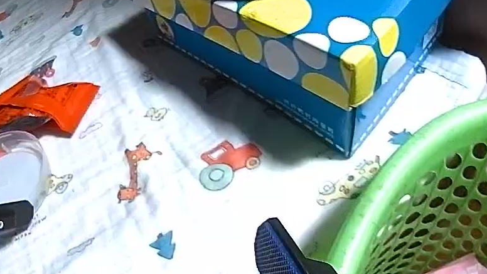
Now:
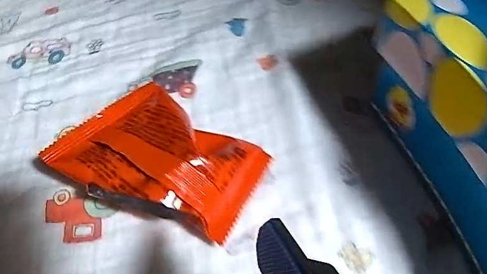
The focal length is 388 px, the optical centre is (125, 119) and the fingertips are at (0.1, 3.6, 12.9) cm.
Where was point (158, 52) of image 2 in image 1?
[33, 61]
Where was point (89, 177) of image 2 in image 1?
out of view
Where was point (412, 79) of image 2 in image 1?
[149, 5]
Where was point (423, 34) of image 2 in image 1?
out of view
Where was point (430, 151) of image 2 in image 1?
[181, 38]
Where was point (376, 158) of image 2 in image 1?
[165, 63]
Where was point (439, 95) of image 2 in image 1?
[156, 2]
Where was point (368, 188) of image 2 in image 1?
[161, 79]
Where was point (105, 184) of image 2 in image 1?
[4, 121]
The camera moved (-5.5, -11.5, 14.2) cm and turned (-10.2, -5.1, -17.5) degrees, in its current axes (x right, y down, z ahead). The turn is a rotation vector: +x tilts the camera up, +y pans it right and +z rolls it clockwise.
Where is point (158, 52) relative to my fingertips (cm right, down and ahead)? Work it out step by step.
Same point in image 1: (33, 61)
Lens distortion: small
With the camera's turn undone = (33, 61) rotated by (10.2, 5.1, 17.5) degrees = (98, -31)
Parallax in y = -31 - 52 = -83 px
Pixels from centre = -31 - 119 = -150 px
Depth = (focal length · move down - pixels from centre · move ahead) / parallax = (388 · (-11.5) - (-150) · 14.2) / (-83) = (-4462 - (-2130)) / (-83) = -2332 / (-83) = 28.1 cm
Right of the camera = (x - centre x) · depth / focal length = (158 - 125) · 28.1 / 388 = 2.4 cm
Down from the camera = (y - centre y) · depth / focal length = (52 - 119) · 28.1 / 388 = -4.9 cm
Offset = (right, down, depth) - fingertips = (2.4, -4.9, 28.1) - (0.1, 3.6, 12.9) = (2.3, -8.5, 15.2) cm
Would closing now pinch that exact spot? no
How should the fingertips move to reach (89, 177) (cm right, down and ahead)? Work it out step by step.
Same point in image 1: out of view, so can't triangulate
Depth by eye ≈ 19.2 cm
Right of the camera = (x - centre x) · depth / focal length = (89 - 125) · 19.2 / 388 = -1.8 cm
Down from the camera = (y - centre y) · depth / focal length = (177 - 119) · 19.2 / 388 = 2.9 cm
Offset = (right, down, depth) - fingertips = (-1.8, 2.9, 19.2) - (0.1, 3.6, 12.9) = (-1.9, -0.7, 6.3) cm
Would closing now pinch that exact spot? no
